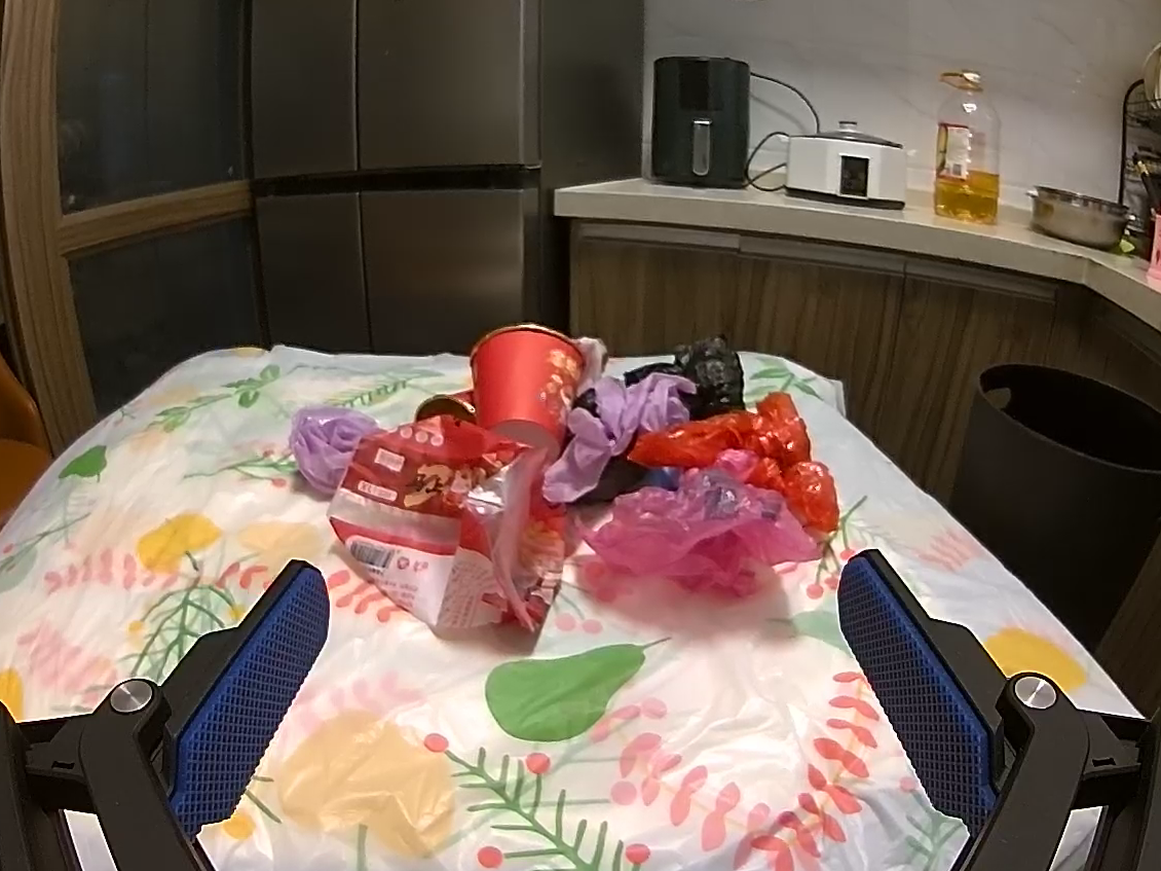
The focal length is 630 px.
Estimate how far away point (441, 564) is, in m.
0.311
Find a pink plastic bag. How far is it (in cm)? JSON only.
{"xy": [709, 537], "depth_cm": 29.3}
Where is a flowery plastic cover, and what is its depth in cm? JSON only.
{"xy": [670, 815], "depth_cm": 21.7}
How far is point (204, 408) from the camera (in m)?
0.529
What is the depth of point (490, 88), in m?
0.954
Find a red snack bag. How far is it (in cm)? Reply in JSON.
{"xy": [441, 514], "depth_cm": 33.3}
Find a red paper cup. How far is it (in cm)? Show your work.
Pixel: (527, 370)
Edge pixels: (472, 370), (573, 397)
Apparent size = √((573 − 472)² + (397 − 370)²) = 105 px
Physical size ≈ 7.2 cm
Distance from the camera = focal length × physical size ÷ apparent size = 630 × 7.2 ÷ 105 = 43.2 cm
